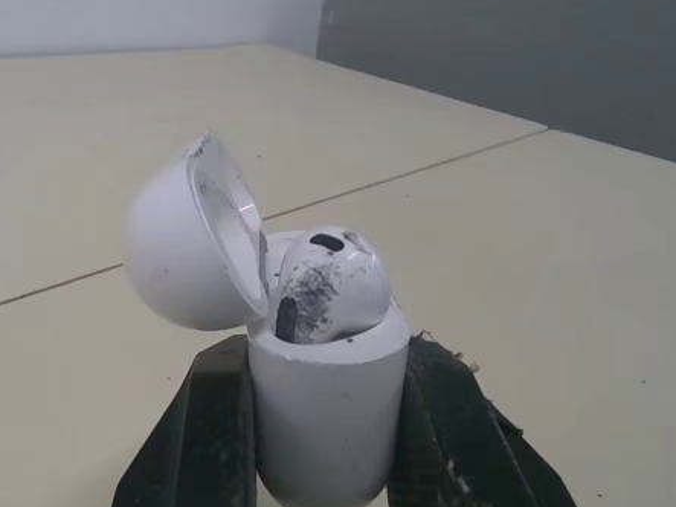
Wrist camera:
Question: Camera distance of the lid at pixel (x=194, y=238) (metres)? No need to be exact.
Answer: Approximately 0.07 m

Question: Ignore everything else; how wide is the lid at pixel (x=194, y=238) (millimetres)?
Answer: Approximately 18 mm

